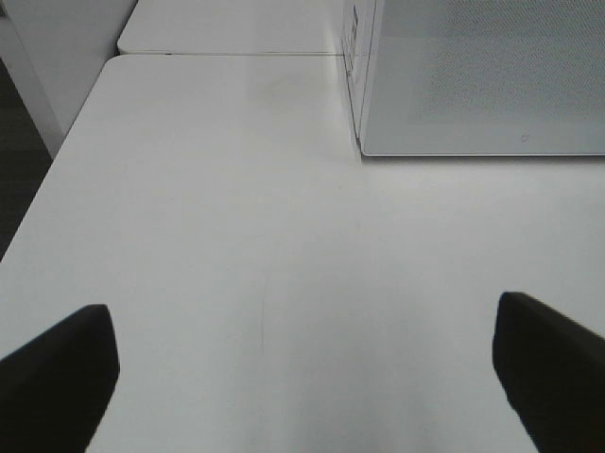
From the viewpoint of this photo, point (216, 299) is 41.4 centimeters away.
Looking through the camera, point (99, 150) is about 55.2 centimeters away.
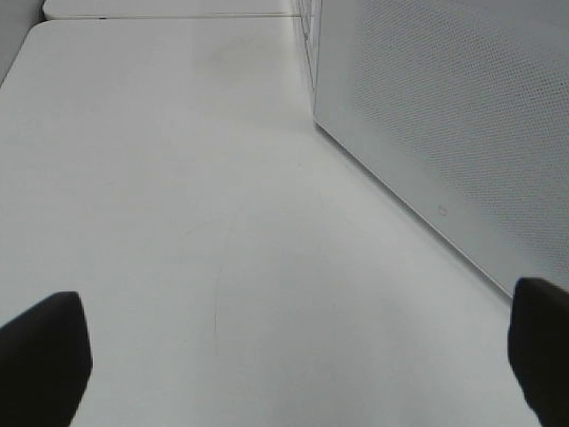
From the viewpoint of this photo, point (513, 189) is 36.0 centimeters away.
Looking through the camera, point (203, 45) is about 64.7 centimeters away.
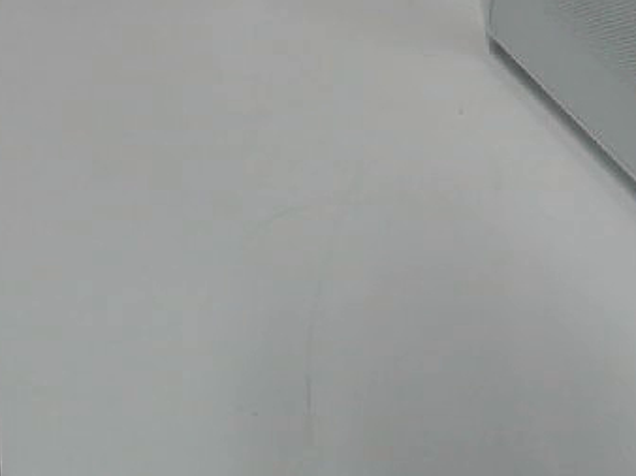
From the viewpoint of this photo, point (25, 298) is 44.2 centimeters away.
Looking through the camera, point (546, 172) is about 47.2 centimeters away.
